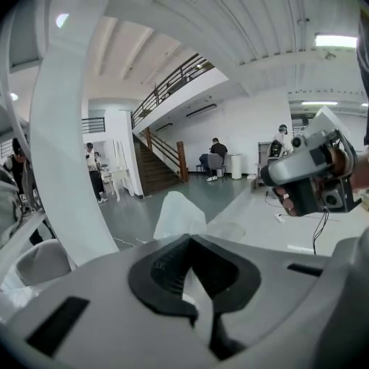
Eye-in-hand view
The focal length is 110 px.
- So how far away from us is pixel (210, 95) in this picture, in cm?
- Roughly 253.3 cm.
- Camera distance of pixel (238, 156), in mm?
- Roughly 2817 mm.
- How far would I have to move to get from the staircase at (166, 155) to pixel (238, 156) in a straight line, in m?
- Roughly 2.412 m.
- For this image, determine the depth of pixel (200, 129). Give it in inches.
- Roughly 149.4 in.
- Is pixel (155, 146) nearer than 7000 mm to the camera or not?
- Yes.
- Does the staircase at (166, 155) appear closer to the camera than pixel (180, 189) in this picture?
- No.
